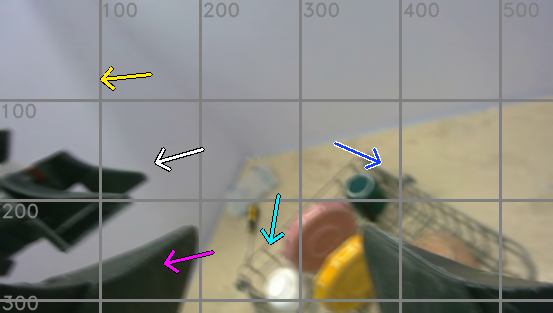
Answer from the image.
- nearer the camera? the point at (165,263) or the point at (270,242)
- the point at (165,263)
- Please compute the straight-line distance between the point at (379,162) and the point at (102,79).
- approximately 87.5cm
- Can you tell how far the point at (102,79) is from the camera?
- approximately 86.1cm
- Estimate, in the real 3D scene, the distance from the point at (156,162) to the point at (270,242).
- approximately 47.0cm
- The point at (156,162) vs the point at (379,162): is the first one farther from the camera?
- yes
